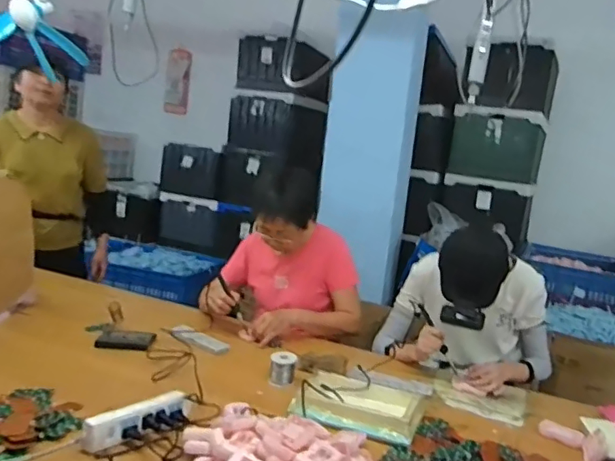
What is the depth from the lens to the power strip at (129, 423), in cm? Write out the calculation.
Edges: (79, 442), (191, 405)
Actual size parallel to the image plane ≈ 21.1 cm
Size in pixels = √((191 − 79)² + (442 − 405)²) = 118 px
Focal length ≈ 510 px
Distance = focal length × actual size ÷ size in pixels = 510 × 21.1 ÷ 118 = 91.2 cm
